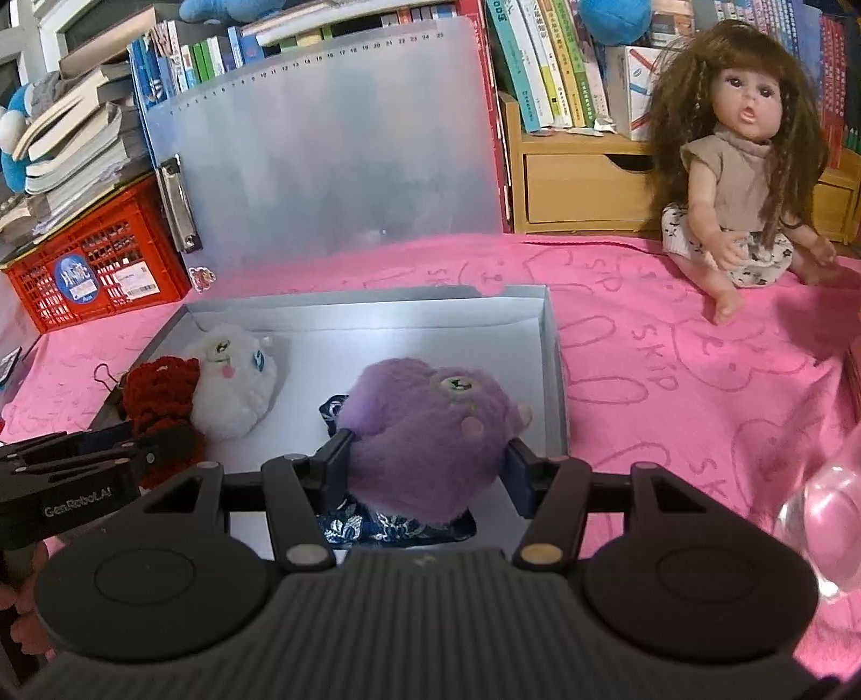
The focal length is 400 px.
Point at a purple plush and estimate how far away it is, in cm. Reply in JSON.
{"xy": [431, 431], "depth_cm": 12.2}
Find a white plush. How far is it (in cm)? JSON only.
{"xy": [234, 390], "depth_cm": 22.8}
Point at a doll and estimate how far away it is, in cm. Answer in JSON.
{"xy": [740, 149], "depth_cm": 22.3}
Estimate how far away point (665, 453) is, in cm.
18.0
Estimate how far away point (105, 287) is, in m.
0.394
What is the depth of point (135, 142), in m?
0.294
